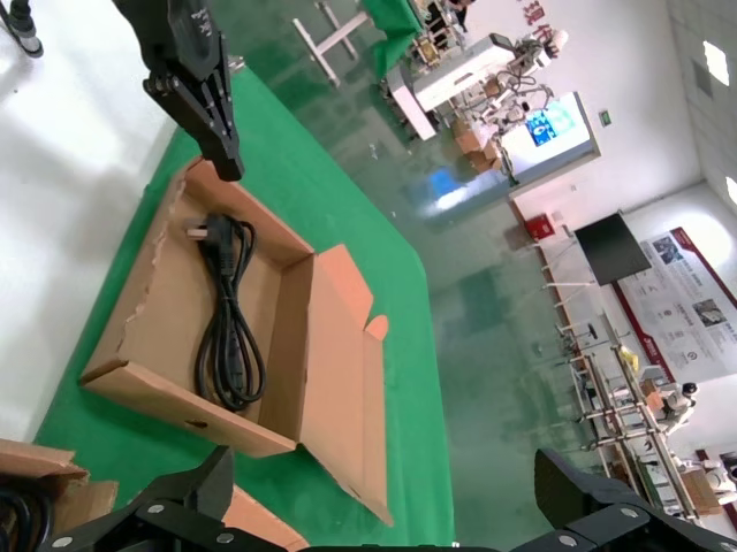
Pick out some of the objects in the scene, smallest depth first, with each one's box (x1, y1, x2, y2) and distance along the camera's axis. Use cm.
- open cardboard box: [0, 439, 117, 536], 27.1 cm
- black power cable: [188, 214, 266, 412], 41.8 cm
- open cardboard box: [82, 160, 392, 524], 49.9 cm
- metal frame rack: [569, 343, 699, 522], 452.7 cm
- white poster board: [613, 228, 737, 383], 509.9 cm
- open cardboard box: [451, 118, 481, 154], 538.7 cm
- black monitor screen: [576, 214, 651, 286], 570.2 cm
- red box: [525, 214, 555, 241], 640.2 cm

